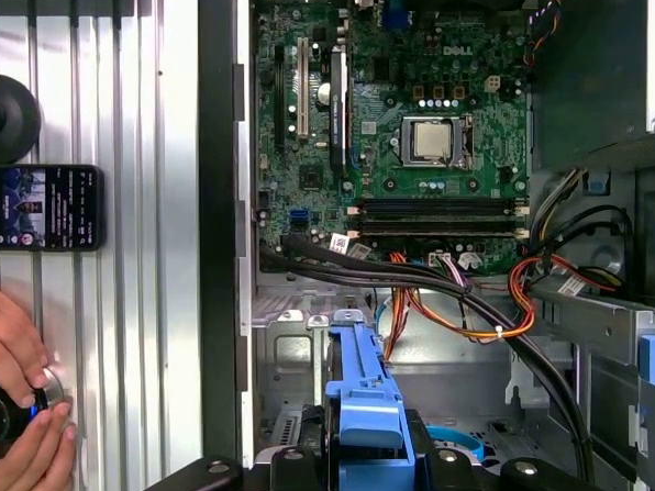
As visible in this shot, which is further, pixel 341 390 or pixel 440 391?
pixel 440 391

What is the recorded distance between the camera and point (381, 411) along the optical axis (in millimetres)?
126

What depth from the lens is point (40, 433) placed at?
38.1 cm

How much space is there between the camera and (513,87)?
1.278 ft

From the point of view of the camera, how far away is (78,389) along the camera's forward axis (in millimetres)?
417

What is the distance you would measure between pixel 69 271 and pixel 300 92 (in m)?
0.275

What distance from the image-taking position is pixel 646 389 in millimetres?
234

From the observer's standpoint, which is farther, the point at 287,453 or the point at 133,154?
the point at 133,154

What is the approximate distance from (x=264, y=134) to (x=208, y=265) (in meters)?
0.191

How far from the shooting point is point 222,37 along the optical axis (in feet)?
0.781

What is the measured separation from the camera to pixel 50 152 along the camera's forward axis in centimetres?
41.4

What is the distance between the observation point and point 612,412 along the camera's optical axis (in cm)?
26.9

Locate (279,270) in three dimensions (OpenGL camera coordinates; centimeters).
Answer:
(-4.3, -2.3, -39.3)

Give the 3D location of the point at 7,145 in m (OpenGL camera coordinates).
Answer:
(-0.297, 0.093, -0.407)

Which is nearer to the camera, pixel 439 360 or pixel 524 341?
pixel 524 341

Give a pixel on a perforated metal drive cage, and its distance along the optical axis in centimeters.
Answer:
[299, 347], 40.8 centimeters

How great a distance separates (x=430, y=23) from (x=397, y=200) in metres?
0.162

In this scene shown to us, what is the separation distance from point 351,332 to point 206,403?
0.090 metres

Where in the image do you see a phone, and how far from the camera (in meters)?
[41,209], 0.402 meters
